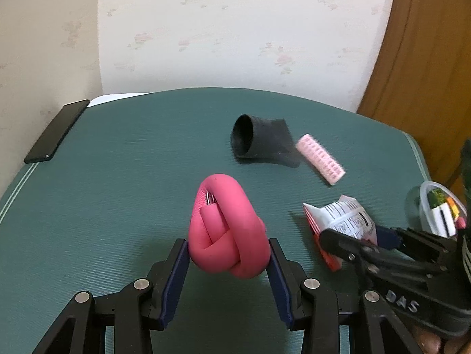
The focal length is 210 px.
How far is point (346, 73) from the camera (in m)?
0.502
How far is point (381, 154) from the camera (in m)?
0.297
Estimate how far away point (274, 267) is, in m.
0.094
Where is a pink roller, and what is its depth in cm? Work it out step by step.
Pixel: (228, 237)
Edges: (224, 270), (239, 185)
Size in pixels = √((239 − 224)² + (270 − 185)²) = 86 px
Actual size ≈ 4.8 cm
Distance from the camera = focal length × actual size ÷ size in pixels = 210 × 4.8 ÷ 86 = 11.7 cm
